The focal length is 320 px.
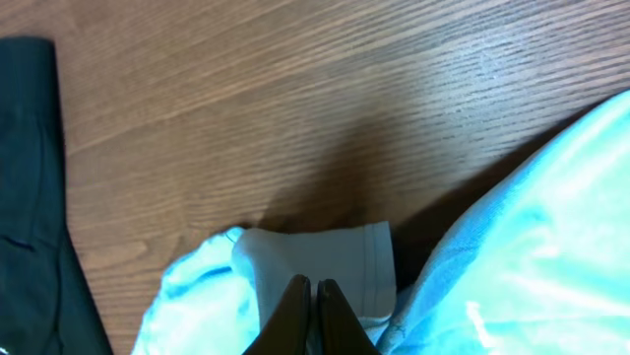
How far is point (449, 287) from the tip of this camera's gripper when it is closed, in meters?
0.126

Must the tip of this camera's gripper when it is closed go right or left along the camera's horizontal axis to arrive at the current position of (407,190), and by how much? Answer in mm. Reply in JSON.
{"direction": "right", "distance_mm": 57}

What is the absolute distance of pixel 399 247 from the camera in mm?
205

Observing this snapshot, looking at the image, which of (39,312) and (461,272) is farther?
(39,312)

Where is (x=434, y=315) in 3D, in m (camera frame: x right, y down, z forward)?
(0.075, 0.087, 0.202)

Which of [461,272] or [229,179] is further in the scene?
[229,179]

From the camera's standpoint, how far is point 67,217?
0.936ft

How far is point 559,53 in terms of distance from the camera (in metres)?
0.164

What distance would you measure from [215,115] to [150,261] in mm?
138

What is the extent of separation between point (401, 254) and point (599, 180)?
0.371 feet

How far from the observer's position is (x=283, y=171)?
0.219 metres

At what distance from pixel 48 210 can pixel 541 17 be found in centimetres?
39.3

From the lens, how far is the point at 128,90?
0.243 m

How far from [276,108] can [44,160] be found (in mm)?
216

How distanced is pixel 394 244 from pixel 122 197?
0.721ft

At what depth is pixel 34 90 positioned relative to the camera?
0.842 ft

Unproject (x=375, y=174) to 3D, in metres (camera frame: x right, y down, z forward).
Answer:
(0.037, -0.003, 0.201)

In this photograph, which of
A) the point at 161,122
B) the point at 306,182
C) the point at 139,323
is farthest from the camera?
the point at 139,323

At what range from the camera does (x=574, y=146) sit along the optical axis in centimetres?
16.4

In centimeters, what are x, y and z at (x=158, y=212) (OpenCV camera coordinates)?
(-12.6, 2.7, 25.5)

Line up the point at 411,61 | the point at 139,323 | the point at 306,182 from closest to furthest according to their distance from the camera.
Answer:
the point at 411,61 → the point at 306,182 → the point at 139,323

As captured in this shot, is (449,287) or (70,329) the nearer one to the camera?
(449,287)

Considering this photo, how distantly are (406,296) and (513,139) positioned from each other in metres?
0.112

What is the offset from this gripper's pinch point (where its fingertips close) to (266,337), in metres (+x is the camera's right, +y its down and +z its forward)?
(-0.008, -0.004, -0.035)

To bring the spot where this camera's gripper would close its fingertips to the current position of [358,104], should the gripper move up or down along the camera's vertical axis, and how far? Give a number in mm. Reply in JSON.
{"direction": "up", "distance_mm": 79}

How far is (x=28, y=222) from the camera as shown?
0.948 ft

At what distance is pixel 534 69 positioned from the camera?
0.168 metres
